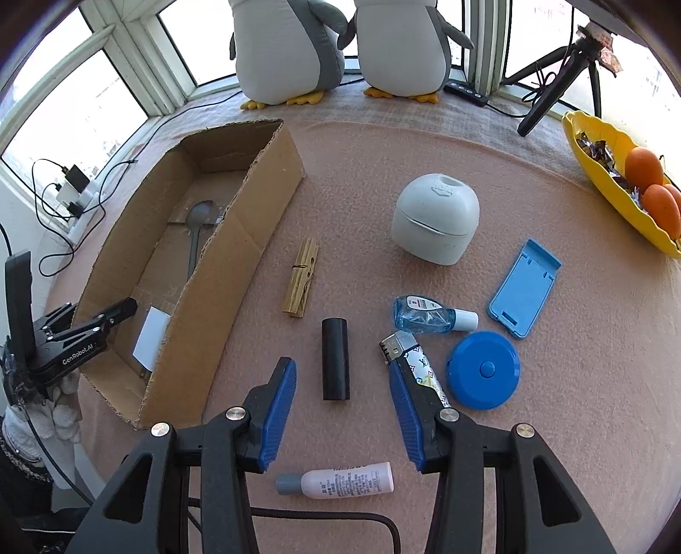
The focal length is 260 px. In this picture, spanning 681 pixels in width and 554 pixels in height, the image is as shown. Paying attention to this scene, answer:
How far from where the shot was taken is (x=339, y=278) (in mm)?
191

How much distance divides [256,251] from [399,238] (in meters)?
0.11

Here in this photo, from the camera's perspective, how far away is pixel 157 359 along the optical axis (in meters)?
0.12

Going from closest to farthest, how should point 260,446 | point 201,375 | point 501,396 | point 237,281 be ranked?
point 260,446
point 501,396
point 201,375
point 237,281

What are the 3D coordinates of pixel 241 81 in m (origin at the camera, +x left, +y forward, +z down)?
(0.163, 0.296, -0.348)

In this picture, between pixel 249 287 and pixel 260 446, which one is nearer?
pixel 260 446

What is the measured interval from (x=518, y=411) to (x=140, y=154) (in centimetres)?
74.7

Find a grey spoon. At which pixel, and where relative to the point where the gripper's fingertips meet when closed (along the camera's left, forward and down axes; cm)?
(200, 217), offset (14.2, 9.8, -11.5)

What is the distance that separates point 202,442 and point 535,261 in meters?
0.23

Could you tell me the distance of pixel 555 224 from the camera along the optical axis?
0.18 meters

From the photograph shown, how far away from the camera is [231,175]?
25.7cm

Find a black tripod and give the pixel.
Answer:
(557, 90)

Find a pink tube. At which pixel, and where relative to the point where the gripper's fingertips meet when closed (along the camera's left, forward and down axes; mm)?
(340, 479), offset (2, -3, 70)

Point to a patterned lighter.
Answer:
(415, 366)

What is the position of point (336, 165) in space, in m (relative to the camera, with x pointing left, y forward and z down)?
(0.005, 0.239, -0.130)

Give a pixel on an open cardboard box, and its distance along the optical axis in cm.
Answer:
(238,255), 17.3 cm

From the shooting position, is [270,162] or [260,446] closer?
[260,446]

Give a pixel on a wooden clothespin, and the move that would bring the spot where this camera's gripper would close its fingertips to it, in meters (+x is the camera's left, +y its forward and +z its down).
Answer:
[301,277], offset (0.029, 0.055, -0.050)

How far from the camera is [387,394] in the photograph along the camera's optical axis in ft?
0.51

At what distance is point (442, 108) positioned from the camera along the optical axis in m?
0.26

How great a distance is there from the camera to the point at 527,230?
0.18m

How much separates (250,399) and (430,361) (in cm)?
11.6

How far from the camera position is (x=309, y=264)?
0.19 m
